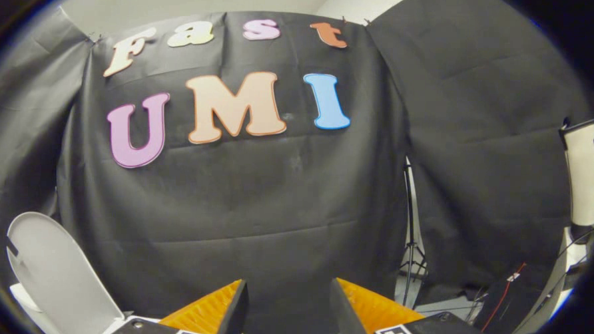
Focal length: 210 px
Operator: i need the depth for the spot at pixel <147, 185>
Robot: 0.603 metres.
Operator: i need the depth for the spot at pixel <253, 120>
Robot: 0.759 metres.
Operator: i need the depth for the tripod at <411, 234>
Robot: 0.992 metres.
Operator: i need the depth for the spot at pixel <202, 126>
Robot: 0.704 metres.
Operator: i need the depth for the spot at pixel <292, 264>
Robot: 0.663 metres.
